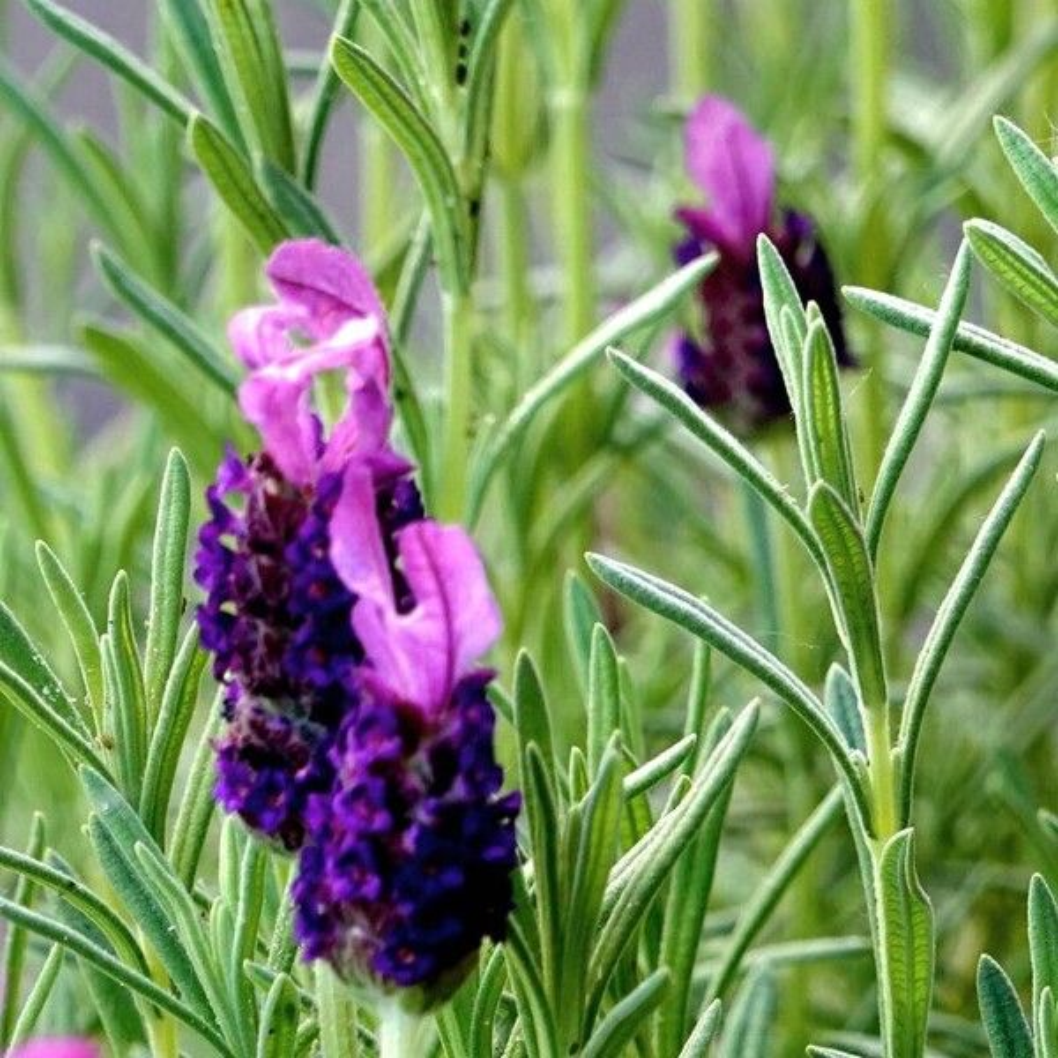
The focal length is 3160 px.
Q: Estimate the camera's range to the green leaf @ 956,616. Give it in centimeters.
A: 25.5 centimeters
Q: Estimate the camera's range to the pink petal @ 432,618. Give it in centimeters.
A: 22.4 centimeters
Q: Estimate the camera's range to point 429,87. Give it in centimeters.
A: 30.8 centimeters
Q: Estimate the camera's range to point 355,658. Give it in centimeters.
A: 23.6 centimeters
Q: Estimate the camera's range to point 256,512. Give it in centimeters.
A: 23.9 centimeters
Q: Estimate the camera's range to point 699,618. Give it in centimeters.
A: 25.5 centimeters
